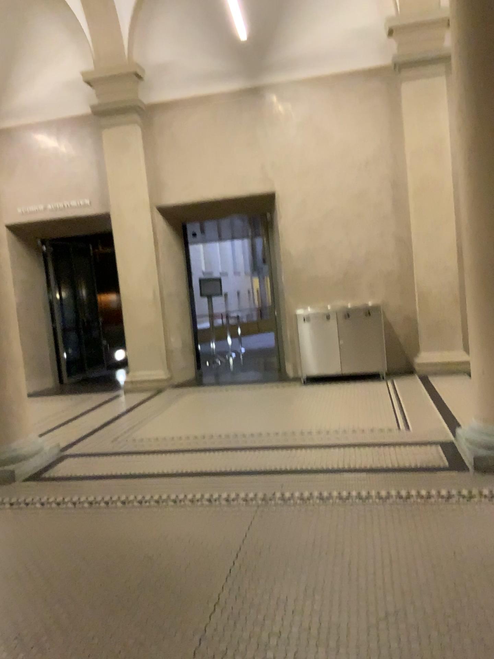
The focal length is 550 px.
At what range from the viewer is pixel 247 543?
3086mm

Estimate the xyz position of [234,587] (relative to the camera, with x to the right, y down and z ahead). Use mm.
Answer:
(-56, 1271, 2645)

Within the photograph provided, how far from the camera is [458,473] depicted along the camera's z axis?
151 inches

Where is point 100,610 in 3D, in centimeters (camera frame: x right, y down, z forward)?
(-67, 133, 255)

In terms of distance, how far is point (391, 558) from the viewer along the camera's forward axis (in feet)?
9.07

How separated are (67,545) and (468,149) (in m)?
3.68

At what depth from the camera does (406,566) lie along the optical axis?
2678 millimetres

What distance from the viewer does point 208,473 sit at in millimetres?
4316

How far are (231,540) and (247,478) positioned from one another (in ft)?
3.26

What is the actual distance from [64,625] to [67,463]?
7.84ft

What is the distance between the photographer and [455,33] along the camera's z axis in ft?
12.8

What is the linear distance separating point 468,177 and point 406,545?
2512mm

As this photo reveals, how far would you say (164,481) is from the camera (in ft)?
13.8

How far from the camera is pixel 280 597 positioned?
8.28 feet

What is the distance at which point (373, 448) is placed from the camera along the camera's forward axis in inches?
179

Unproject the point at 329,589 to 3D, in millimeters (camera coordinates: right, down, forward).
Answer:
(386, 1235, 2545)
